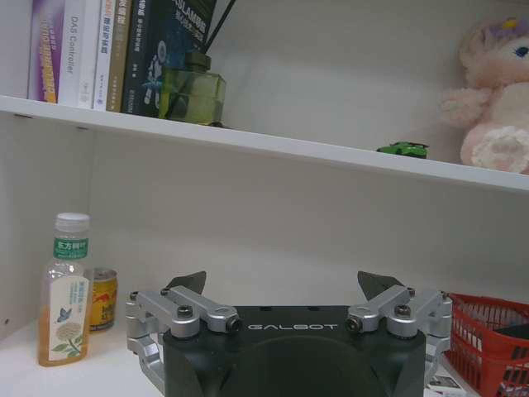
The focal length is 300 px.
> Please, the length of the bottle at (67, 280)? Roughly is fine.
20 cm
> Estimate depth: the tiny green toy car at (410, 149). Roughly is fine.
37 cm
